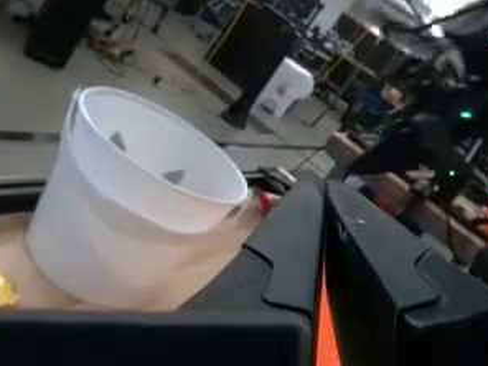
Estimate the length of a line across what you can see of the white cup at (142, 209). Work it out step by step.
Physical span ≈ 11.9 cm
Endpoints: (51, 175), (208, 234)
Apparent span = √((208 − 51)² + (234 − 175)²) = 168 px
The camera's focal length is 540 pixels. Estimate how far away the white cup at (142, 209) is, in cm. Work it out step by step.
Depth = focal length × physical span ÷ apparent span = 540 × 11.9 ÷ 168 = 38.2 cm
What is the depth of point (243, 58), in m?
4.991
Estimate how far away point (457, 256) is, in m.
1.723
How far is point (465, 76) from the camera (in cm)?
55.2
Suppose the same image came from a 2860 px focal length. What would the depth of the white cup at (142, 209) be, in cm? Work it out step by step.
Depth = focal length × physical span ÷ apparent span = 2860 × 11.9 ÷ 168 = 202.6 cm
